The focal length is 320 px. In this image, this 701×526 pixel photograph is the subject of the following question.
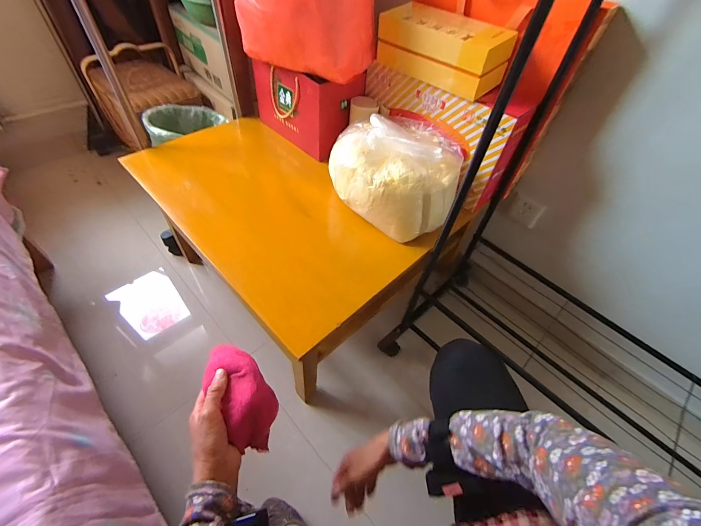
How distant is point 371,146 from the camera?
2.269 ft

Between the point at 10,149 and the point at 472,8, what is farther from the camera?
the point at 10,149

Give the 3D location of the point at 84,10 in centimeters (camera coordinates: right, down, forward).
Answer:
(-57.1, -54.2, 68.8)

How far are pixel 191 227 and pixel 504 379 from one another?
2.328 feet

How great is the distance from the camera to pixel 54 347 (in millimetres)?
667

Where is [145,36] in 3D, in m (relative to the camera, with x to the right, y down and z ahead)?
(-0.883, -0.975, 1.379)

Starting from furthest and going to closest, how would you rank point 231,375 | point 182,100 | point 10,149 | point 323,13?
point 10,149, point 182,100, point 323,13, point 231,375

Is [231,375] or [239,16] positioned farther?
[239,16]

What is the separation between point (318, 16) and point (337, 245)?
0.476 meters

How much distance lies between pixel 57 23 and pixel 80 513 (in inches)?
65.09

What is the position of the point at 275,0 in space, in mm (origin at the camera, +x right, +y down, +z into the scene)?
(-156, -546, 668)

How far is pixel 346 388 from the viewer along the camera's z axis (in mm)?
936

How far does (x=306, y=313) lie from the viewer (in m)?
0.594

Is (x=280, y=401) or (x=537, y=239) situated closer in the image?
(x=280, y=401)

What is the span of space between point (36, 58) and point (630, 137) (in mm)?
2111

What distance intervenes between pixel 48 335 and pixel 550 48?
1.196m

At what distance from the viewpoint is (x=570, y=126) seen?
2.659 feet

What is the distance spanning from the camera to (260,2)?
690 mm

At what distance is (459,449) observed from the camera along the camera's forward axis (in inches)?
15.77

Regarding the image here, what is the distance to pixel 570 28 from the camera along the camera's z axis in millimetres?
612

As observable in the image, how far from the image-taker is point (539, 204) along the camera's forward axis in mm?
951

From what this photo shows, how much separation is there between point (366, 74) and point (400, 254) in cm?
52.2

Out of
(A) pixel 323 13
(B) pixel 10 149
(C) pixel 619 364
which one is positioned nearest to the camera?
(A) pixel 323 13
